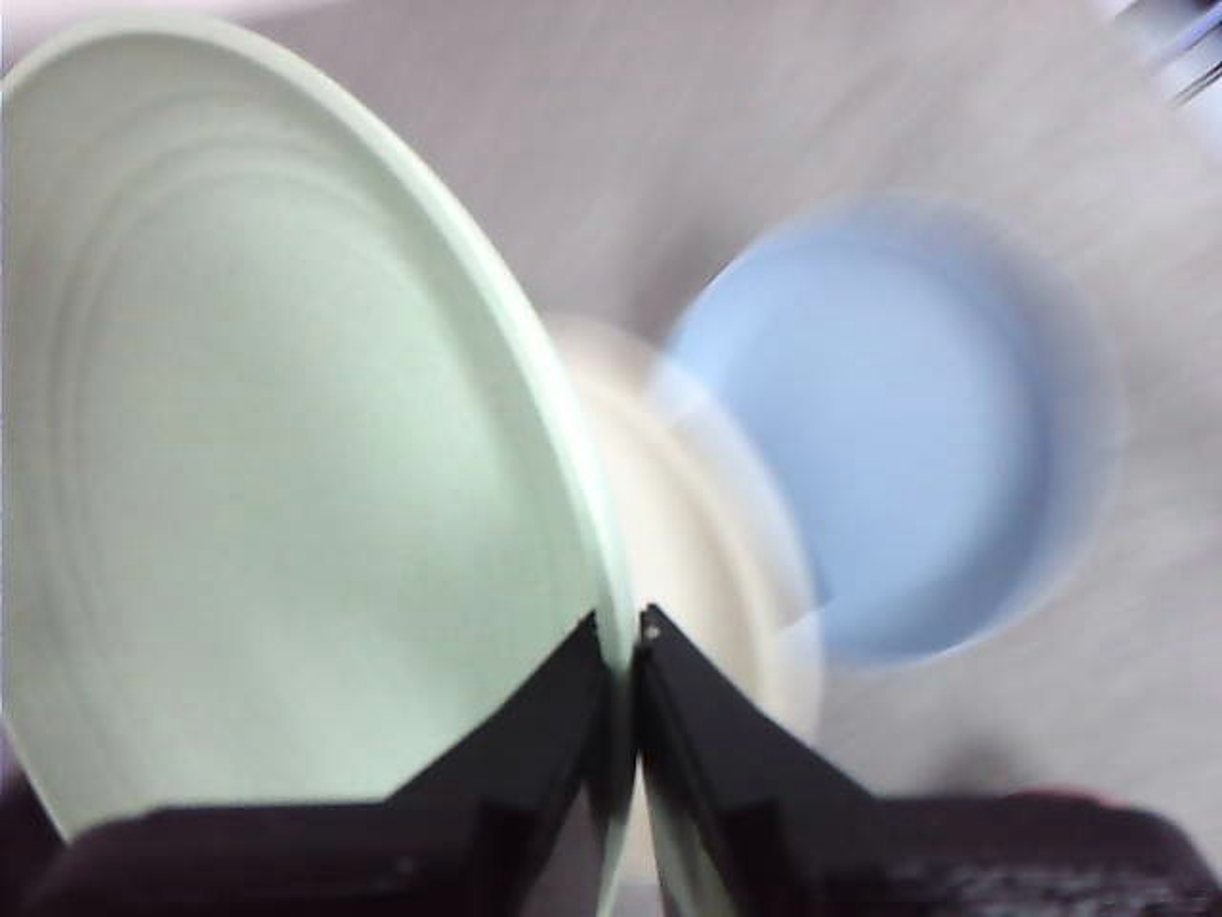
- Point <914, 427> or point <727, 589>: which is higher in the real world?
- point <727, 589>
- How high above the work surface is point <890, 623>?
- 2.7 inches
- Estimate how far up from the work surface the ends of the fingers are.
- 11.5 inches
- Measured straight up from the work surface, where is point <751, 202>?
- 0.0 inches
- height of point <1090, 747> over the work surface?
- 0.0 inches
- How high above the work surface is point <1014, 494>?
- 4.9 inches
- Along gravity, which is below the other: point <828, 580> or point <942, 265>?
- point <828, 580>
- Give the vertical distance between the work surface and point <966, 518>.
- 4.2 inches
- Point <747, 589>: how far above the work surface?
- 6.7 inches
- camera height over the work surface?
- 16.6 inches
